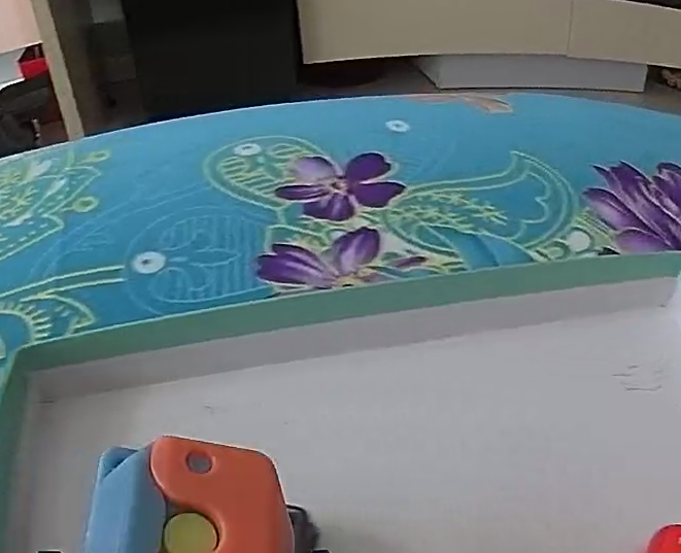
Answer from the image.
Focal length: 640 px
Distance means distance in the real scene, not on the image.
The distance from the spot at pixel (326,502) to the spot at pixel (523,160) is 24.3 centimetres.
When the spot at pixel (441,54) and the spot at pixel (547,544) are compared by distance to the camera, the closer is the spot at pixel (547,544).
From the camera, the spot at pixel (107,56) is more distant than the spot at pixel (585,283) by 111.2 centimetres.
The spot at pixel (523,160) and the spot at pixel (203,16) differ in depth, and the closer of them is the spot at pixel (523,160).
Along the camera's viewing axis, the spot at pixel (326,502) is 19.8 centimetres out.
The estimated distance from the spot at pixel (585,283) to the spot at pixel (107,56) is 138.4 centimetres.
